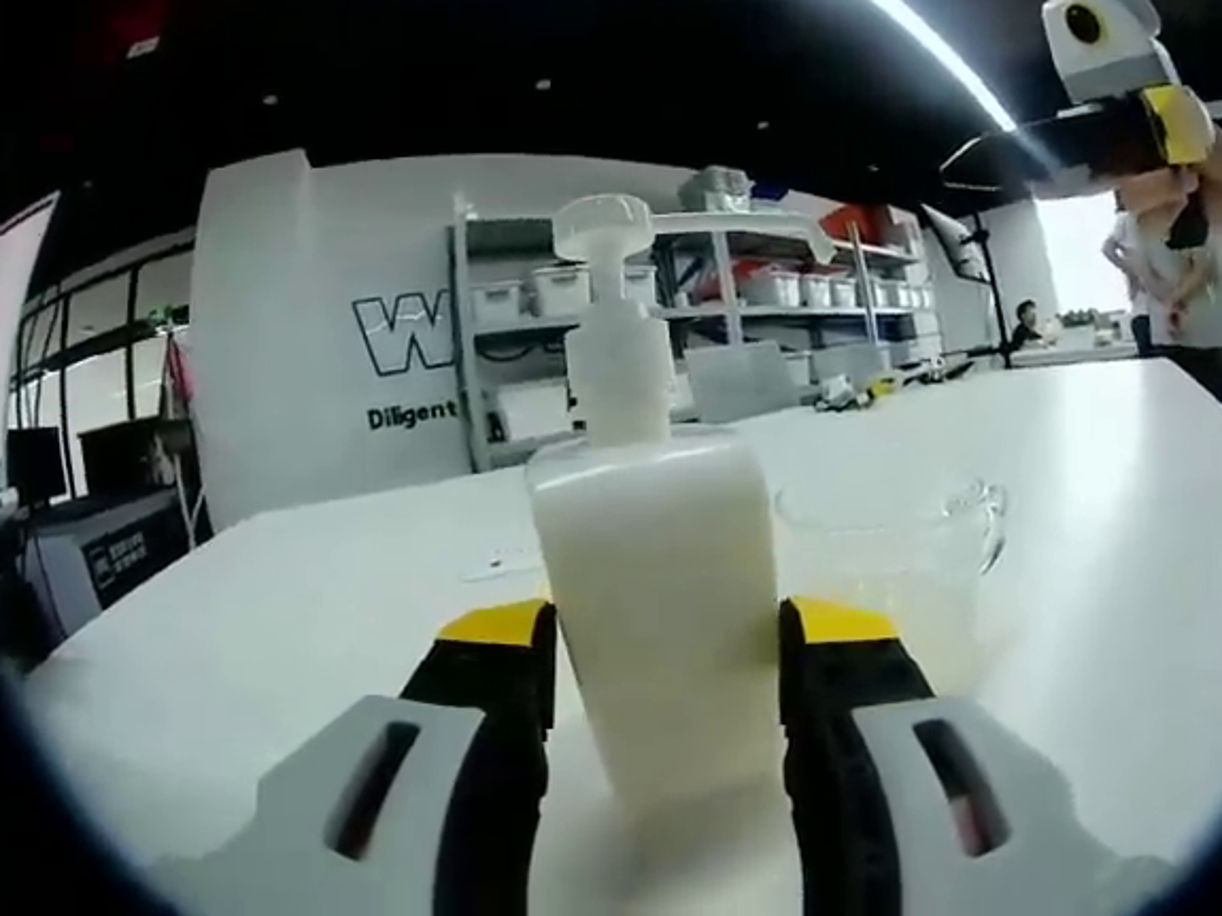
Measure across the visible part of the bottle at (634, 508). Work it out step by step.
Actual span: about 5.7 cm
Edge pixels: (537, 523), (766, 489)
Span in pixels = sqrt((766 - 537)^2 + (523 - 489)^2) = 232 px
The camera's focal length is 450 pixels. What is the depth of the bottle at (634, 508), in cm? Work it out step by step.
Distance from the camera = focal length * actual span / span in pixels = 450 * 5.7 / 232 = 11.1 cm
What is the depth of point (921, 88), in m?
2.246
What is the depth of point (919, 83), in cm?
220.8
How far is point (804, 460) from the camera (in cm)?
60.9
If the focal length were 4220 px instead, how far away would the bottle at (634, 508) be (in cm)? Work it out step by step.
Distance from the camera = focal length * actual span / span in pixels = 4220 * 5.7 / 232 = 103.7 cm
